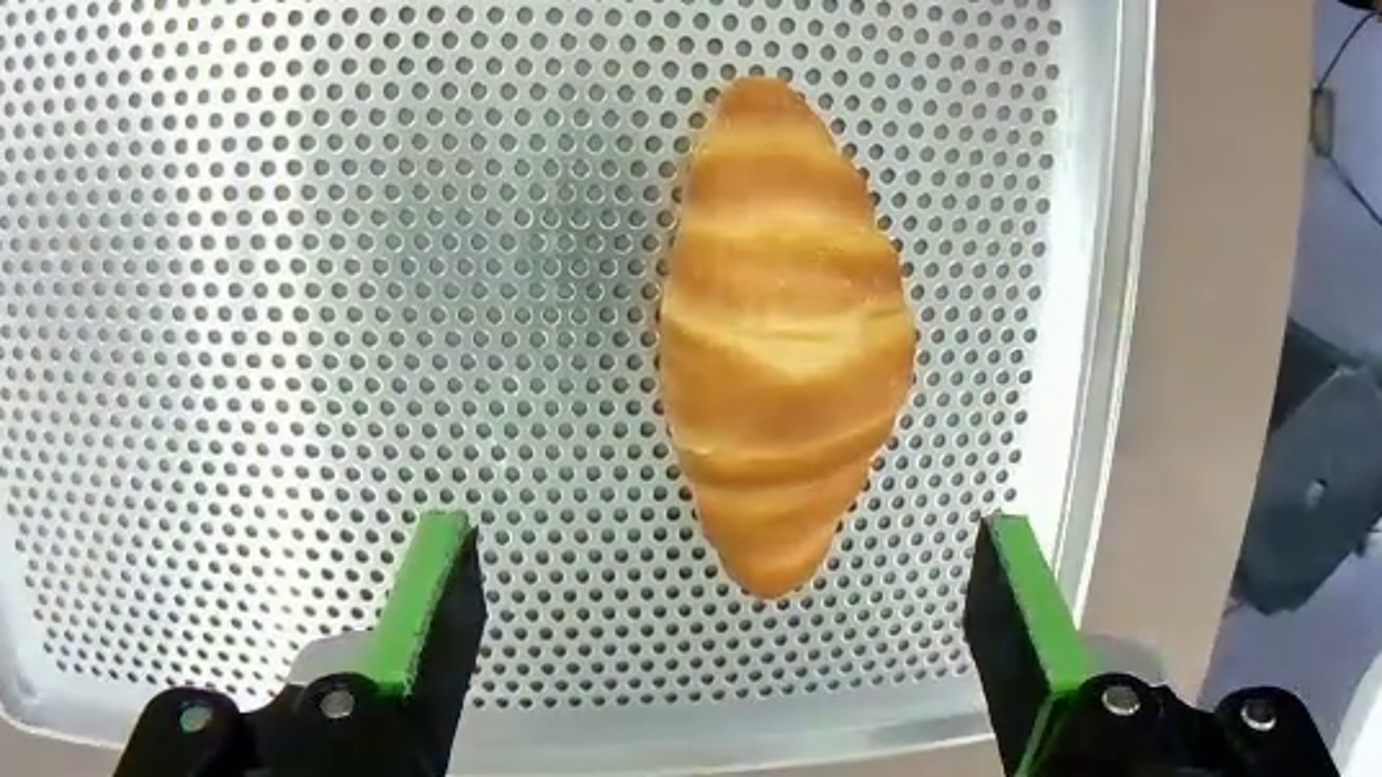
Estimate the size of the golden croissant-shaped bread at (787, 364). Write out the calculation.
Real span ≈ 14.0 cm
Edges: (787, 86), (787, 590)
Span in the image = 590 − 86 = 504 px
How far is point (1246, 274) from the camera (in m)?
0.300
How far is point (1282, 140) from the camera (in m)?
0.292
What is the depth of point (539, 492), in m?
0.270
